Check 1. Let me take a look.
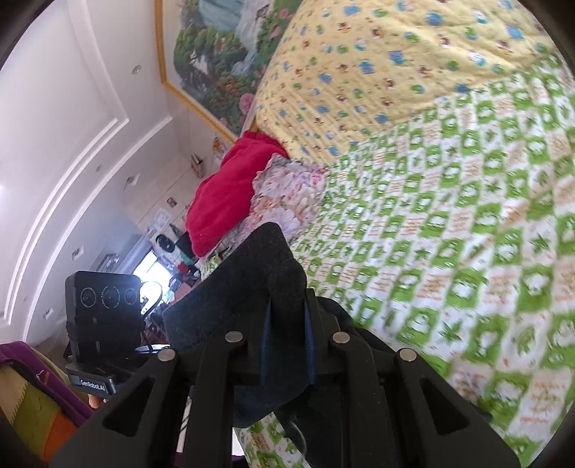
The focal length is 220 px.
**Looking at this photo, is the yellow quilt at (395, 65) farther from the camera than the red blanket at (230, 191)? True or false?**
false

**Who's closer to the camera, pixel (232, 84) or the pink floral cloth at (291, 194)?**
Pretty sure it's the pink floral cloth at (291, 194).

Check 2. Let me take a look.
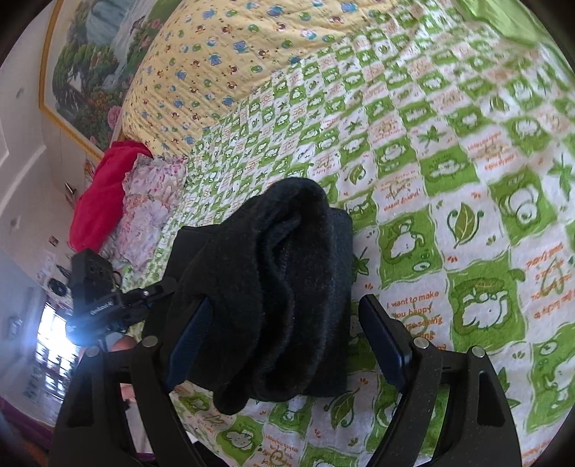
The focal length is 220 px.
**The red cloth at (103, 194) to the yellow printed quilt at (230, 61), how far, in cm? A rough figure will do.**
61 cm

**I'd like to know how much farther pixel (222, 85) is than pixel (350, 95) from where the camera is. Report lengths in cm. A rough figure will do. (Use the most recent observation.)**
That's about 19 cm.

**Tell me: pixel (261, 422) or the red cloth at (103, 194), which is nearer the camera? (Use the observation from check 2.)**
Pixel (261, 422) is closest.

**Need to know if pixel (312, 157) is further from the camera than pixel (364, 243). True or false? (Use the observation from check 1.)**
true

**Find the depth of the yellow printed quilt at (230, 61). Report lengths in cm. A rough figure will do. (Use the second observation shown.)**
Roughly 42 cm.

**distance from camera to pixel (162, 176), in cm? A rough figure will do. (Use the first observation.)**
That's 277 cm.

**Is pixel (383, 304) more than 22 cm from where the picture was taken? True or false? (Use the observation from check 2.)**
false

